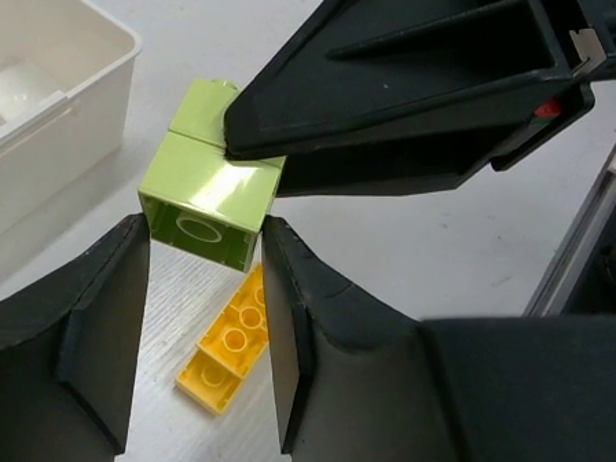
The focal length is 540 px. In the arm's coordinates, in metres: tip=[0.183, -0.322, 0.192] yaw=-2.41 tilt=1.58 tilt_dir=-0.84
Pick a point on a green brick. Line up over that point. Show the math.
Green brick: pixel (209, 197)
Spot straight below the gripper: (180, 413)
Offset right in the image ≈ -0.003 m
Offset up in the image ≈ -0.003 m
Image right, in the arm's axes = (cos(yaw), sin(yaw)) = (cos(-2.41), sin(-2.41)) = (-0.744, -0.668)
Image up, in the arm's axes = (-sin(yaw), cos(yaw)) = (0.668, -0.744)
Move = offset right · image right + offset up · image up = -0.003 · (-0.744, -0.668) + (-0.003) · (0.668, -0.744) = (0.000, 0.004) m
Target = tip + move = (0.183, -0.322) + (0.000, 0.004) = (0.183, -0.318) m
Distance to move = √(0.000² + 0.004²) = 0.004 m
Lined up already (within 0.02 m)? 0.004 < 0.02, so yes
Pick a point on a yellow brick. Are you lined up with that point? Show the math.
Yellow brick: pixel (231, 352)
Spot straight below the gripper: (180, 413)
Offset right in the image ≈ 0.024 m
Offset up in the image ≈ 0.024 m
Image right, in the arm's axes = (cos(yaw), sin(yaw)) = (cos(-2.41), sin(-2.41)) = (-0.744, -0.668)
Image up, in the arm's axes = (-sin(yaw), cos(yaw)) = (0.668, -0.744)
Move = offset right · image right + offset up · image up = 0.024 · (-0.744, -0.668) + 0.024 · (0.668, -0.744) = (-0.002, -0.034) m
Target = tip + move = (0.183, -0.322) + (-0.002, -0.034) = (0.181, -0.356) m
Distance to move = √((-0.002)² + (-0.034)²) = 0.034 m
Lined up (within 0.02 m)? 0.034 ≥ 0.02, so no
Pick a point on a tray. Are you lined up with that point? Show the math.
Tray: pixel (0, 157)
Spot straight below the gripper: (180, 413)
Offset right in the image ≈ -0.104 m
Offset up in the image ≈ 0.103 m
Image right, in the arm's axes = (cos(yaw), sin(yaw)) = (cos(-2.41), sin(-2.41)) = (-0.744, -0.668)
Image up, in the arm's axes = (-sin(yaw), cos(yaw)) = (0.668, -0.744)
Move = offset right · image right + offset up · image up = -0.104 · (-0.744, -0.668) + 0.103 · (0.668, -0.744) = (0.146, -0.007) m
Target = tip + move = (0.183, -0.322) + (0.146, -0.007) = (0.329, -0.329) m
Distance to move = √(0.146² + (-0.007)²) = 0.146 m
Lined up (within 0.02 m)? 0.146 ≥ 0.02, so no
